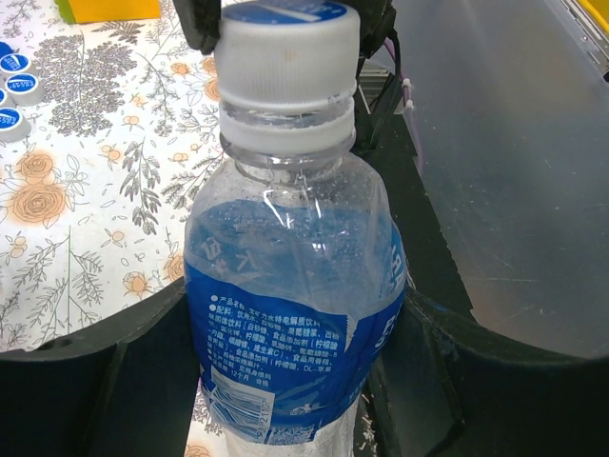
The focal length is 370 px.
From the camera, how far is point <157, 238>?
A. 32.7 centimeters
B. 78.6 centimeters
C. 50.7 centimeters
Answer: A. 32.7 centimeters
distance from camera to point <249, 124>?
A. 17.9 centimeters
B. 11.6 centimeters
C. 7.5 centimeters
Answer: C. 7.5 centimeters
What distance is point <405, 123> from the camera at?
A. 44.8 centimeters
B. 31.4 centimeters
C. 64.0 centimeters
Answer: A. 44.8 centimeters
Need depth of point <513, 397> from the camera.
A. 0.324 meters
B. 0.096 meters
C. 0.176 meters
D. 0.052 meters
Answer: D. 0.052 meters
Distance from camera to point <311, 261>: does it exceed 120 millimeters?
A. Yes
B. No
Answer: B. No
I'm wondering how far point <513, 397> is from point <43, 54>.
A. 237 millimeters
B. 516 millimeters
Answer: B. 516 millimeters
